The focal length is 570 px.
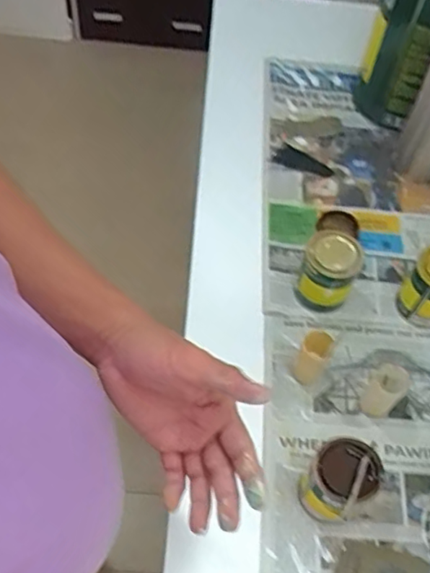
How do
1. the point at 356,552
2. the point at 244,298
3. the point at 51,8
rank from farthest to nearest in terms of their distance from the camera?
the point at 51,8, the point at 244,298, the point at 356,552

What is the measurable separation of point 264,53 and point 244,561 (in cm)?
80.9

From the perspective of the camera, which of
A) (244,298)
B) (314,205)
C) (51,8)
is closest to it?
(314,205)

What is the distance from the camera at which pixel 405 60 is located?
885 mm

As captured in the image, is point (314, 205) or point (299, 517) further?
point (314, 205)

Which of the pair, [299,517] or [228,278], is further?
[228,278]

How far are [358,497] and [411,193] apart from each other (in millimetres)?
505

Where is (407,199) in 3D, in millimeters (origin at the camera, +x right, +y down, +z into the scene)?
(279, -118, 881)

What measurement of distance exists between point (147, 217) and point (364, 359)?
1594 mm

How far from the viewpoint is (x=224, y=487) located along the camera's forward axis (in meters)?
0.409

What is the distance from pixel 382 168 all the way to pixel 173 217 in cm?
134.1

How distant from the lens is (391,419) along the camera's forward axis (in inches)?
26.17

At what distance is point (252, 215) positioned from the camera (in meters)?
0.957

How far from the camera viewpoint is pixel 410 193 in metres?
0.883

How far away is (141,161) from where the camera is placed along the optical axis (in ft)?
7.237

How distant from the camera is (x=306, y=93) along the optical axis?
0.992m

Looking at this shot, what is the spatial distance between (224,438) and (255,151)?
1.950 feet

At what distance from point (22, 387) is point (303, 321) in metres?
0.481

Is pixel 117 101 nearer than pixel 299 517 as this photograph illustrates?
No

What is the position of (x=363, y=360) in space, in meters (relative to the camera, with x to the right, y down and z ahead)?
(0.186, 0.094, 0.711)

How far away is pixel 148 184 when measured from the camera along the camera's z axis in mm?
2204

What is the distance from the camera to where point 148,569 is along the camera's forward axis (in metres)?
1.192

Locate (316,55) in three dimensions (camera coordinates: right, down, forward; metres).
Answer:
(0.161, -0.354, 1.018)
